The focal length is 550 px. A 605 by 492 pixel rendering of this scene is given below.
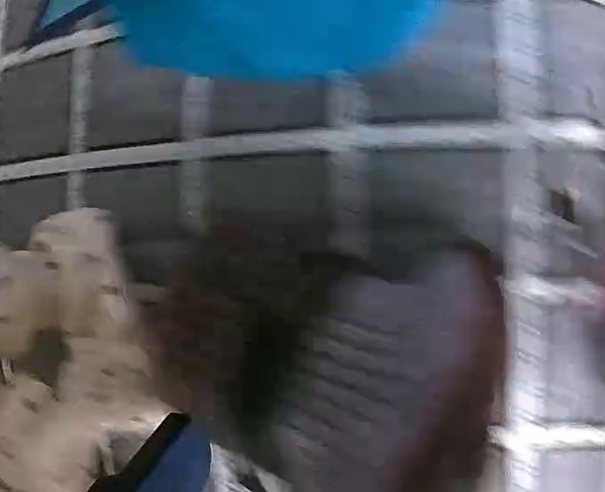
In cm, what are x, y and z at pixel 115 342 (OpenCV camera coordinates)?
(-5.1, 2.5, 13.8)

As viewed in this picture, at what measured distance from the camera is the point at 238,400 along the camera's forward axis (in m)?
0.122

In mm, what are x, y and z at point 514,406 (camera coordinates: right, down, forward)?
(45, 36, 109)

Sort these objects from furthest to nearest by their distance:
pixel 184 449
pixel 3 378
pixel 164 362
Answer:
1. pixel 3 378
2. pixel 164 362
3. pixel 184 449

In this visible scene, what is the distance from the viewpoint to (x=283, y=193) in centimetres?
12.4

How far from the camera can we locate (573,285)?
0.104 metres

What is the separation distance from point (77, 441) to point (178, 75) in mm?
105

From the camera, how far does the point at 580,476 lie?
0.344 feet

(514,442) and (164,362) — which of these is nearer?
(514,442)

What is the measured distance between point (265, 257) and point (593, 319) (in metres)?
0.073

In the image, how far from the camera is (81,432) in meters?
0.144

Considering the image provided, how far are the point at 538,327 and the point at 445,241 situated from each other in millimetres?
27

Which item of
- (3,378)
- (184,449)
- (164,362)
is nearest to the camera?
(184,449)

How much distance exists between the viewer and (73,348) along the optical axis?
144mm

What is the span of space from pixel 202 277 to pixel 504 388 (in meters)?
0.073

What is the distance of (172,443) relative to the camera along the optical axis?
0.340 ft

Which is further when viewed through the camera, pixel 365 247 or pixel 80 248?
pixel 80 248

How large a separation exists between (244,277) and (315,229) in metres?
0.019

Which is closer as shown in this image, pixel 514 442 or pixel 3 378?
pixel 514 442

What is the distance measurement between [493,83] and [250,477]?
111 mm

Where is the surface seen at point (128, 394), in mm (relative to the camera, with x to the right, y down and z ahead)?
(-48, 38, 137)

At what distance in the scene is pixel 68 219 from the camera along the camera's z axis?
0.143 metres

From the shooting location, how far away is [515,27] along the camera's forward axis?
0.105 meters
